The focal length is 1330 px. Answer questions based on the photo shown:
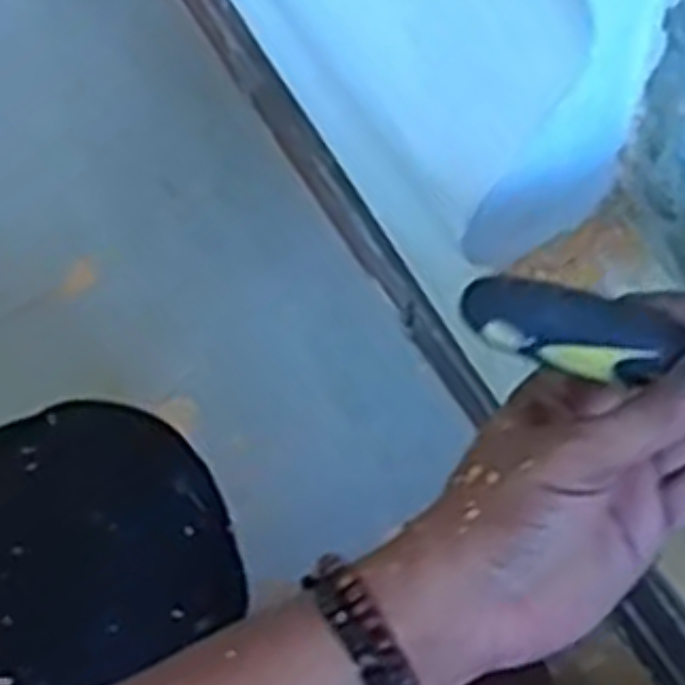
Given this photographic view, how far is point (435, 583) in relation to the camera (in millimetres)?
445

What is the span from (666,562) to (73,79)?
2.077 ft

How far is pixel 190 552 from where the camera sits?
27.30 inches

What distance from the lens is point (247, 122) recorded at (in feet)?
3.404

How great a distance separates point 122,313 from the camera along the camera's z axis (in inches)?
38.24

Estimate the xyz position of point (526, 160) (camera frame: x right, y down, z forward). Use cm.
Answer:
(7.6, -7.5, 54.0)

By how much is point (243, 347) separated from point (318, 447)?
0.089 meters

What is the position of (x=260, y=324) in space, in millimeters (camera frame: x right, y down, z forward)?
(-56, -13, 943)

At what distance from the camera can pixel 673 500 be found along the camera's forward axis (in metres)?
0.477

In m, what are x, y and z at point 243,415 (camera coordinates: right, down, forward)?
(-0.066, 0.050, 0.921)

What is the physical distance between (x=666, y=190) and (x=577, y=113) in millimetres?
59

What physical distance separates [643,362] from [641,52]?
0.140 m

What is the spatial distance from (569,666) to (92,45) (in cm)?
62.3

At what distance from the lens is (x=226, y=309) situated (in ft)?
3.134

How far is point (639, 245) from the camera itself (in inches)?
23.45

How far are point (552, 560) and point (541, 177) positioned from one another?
184mm

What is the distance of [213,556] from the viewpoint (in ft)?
2.321

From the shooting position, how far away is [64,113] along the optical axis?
1069 millimetres
